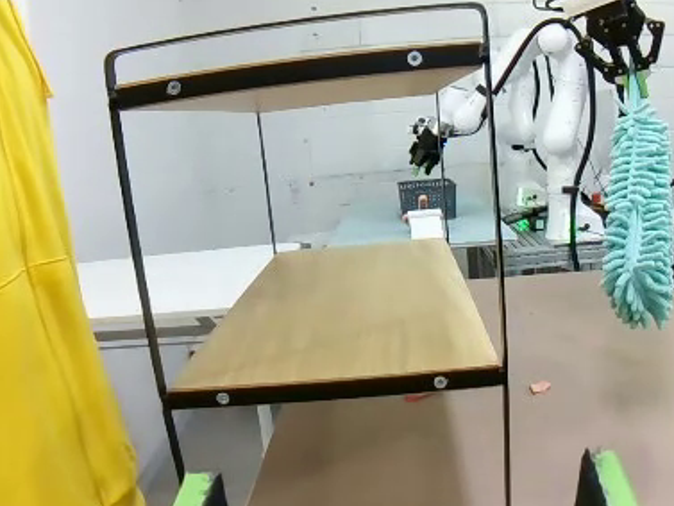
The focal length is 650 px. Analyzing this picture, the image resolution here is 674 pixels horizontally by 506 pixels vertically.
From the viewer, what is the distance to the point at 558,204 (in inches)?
82.21

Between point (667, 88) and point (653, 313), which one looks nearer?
point (653, 313)

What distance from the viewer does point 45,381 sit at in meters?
0.531

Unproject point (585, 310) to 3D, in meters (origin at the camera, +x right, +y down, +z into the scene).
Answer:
(0.371, 0.083, 0.918)

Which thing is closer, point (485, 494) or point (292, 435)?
point (485, 494)

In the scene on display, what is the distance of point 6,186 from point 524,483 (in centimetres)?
51.6

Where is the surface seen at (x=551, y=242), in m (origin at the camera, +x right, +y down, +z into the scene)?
(0.715, -0.040, 2.086)

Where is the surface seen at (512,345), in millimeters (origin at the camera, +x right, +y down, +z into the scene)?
(228, 120, 816)

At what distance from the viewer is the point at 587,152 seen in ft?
6.501

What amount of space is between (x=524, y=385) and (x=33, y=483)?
0.517 metres

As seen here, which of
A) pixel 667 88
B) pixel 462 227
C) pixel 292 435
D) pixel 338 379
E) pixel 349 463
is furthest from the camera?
pixel 667 88

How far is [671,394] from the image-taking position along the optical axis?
62.0 centimetres

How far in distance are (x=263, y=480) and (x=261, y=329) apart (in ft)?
0.569

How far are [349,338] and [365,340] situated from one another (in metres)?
0.011

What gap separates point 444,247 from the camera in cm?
69.2

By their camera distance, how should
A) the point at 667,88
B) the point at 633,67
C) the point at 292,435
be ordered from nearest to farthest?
the point at 292,435 → the point at 633,67 → the point at 667,88

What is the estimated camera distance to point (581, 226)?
2.052 meters

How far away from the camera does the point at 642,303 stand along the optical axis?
0.614 meters

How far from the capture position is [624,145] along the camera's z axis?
69.2 centimetres

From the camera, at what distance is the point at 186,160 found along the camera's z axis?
11.218 ft

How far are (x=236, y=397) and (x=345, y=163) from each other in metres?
3.394

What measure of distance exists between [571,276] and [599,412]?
530 mm

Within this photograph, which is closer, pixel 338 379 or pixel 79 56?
pixel 338 379
